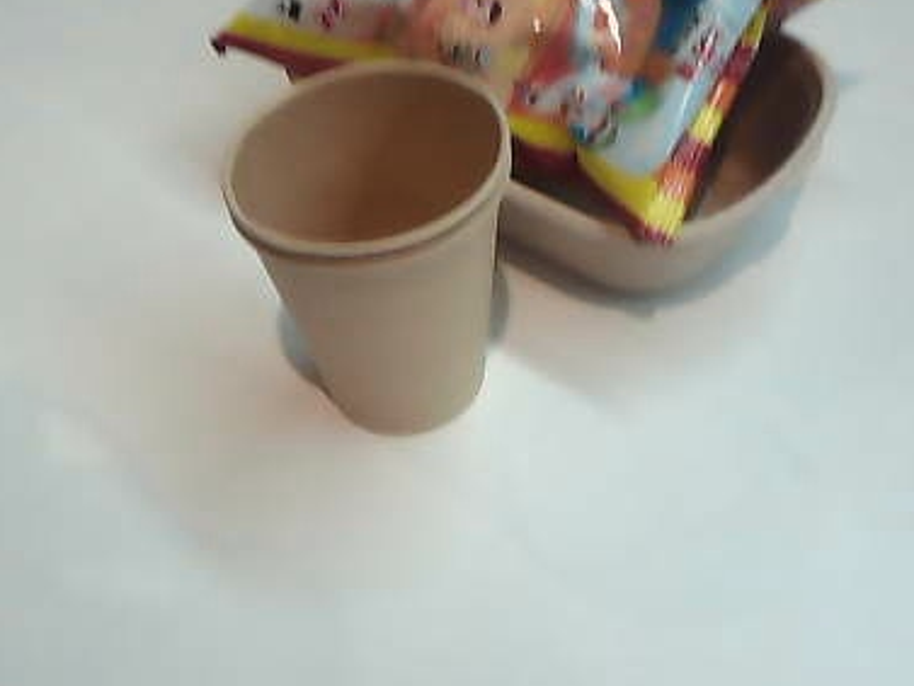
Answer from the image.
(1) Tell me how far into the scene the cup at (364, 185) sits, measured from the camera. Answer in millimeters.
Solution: I'd estimate 341mm.
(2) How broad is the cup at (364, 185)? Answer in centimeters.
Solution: Just about 7.0cm.
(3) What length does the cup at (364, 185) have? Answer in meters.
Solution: 0.107m.
